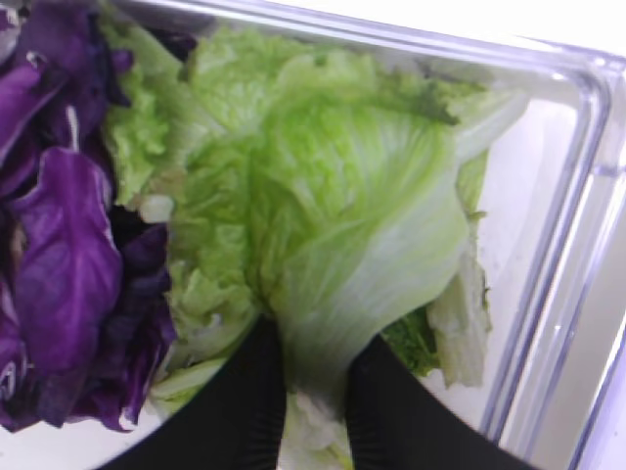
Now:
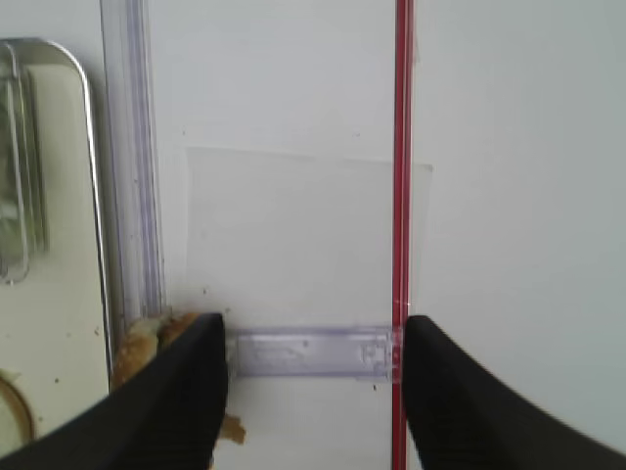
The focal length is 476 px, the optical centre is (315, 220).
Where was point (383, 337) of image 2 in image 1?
out of view
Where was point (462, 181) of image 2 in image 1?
out of view
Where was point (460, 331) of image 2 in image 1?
out of view
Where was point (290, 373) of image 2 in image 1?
out of view
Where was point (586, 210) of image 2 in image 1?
out of view
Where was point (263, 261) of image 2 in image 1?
out of view
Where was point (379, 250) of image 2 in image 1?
out of view
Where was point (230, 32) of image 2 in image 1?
out of view
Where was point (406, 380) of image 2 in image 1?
on the gripper
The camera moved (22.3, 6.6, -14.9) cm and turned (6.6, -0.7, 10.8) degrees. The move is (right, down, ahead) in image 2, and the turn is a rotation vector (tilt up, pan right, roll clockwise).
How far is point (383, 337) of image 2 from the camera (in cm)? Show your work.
Match in image 1: out of view, so can't triangulate
Depth ≈ 31.9 cm
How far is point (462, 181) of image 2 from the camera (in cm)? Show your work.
Match in image 1: out of view, so can't triangulate
Depth ≈ 30.4 cm
